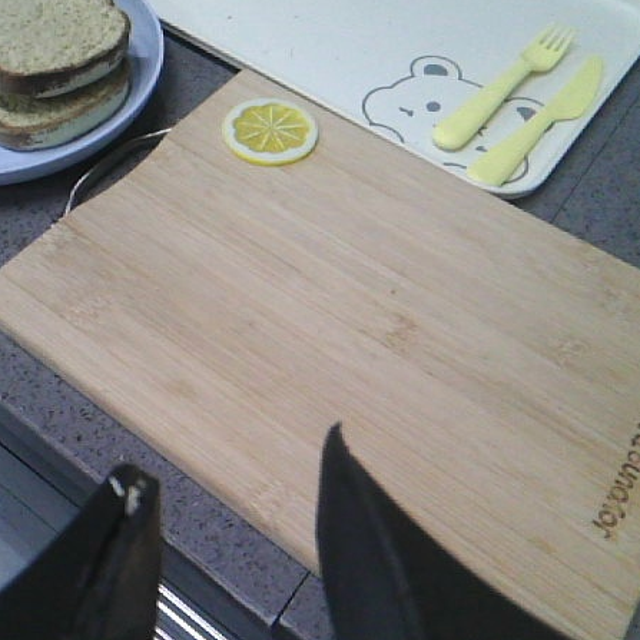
Measured from the camera, the wooden cutting board is 36.3 cm away.
In this image, the depth of the lemon is roughly 43.2 cm.
In reality, the lemon is 5.8 cm wide.
